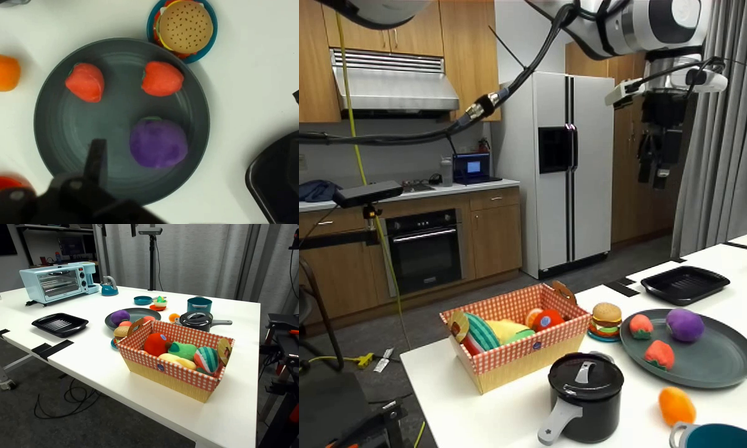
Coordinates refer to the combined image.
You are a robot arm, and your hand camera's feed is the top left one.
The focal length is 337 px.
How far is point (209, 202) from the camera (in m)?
0.551
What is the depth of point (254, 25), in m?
0.489
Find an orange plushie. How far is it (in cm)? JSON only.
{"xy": [0, 72], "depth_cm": 45.2}
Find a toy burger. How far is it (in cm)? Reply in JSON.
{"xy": [185, 27], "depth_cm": 42.6}
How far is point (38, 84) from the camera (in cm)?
50.4
